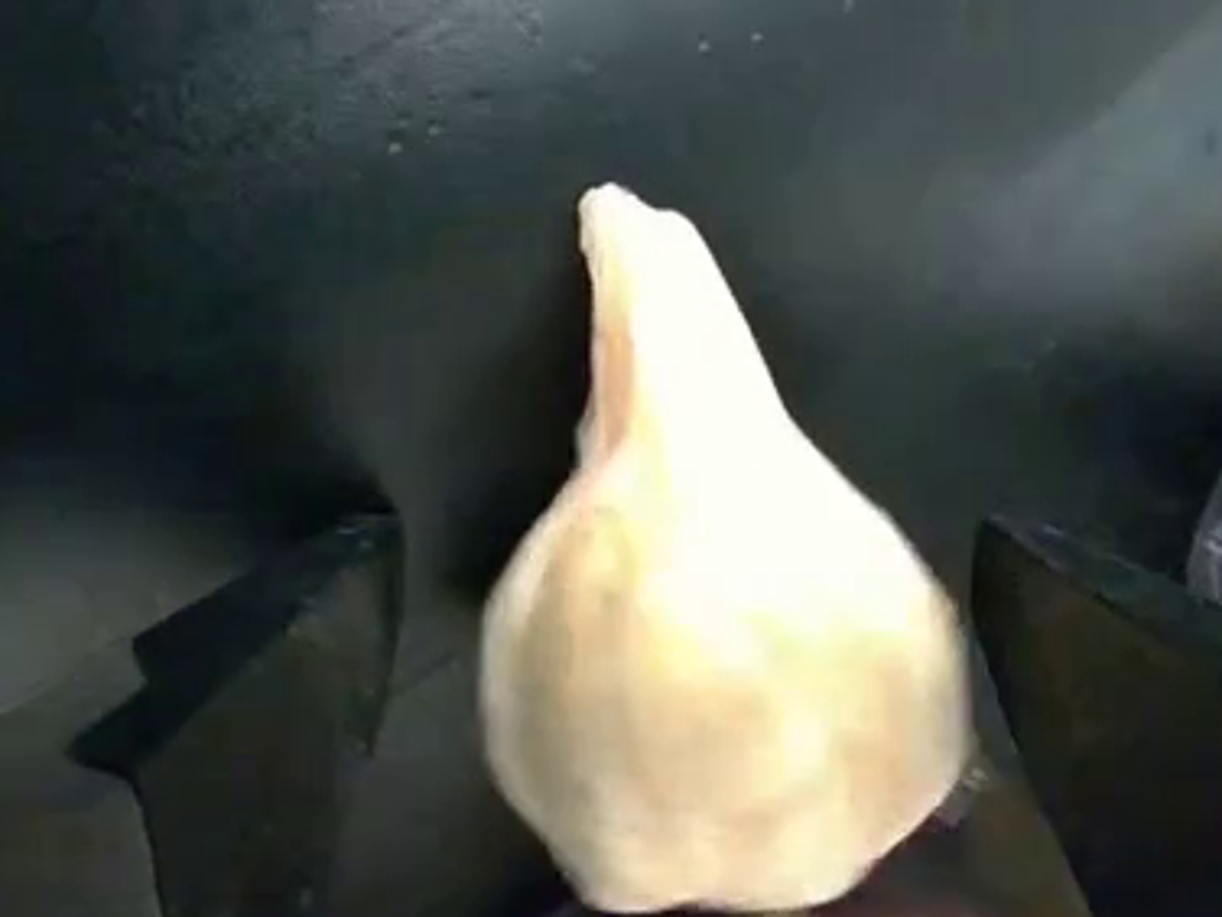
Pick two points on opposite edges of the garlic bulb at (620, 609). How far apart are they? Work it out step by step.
Actual size: about 4.1 cm
Edges: (478, 708), (831, 463)
Size in pixels = sqrt((831 - 478)^2 + (708 - 463)^2) = 430 px
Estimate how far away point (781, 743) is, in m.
0.093
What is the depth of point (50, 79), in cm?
7.9
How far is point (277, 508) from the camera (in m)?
0.100
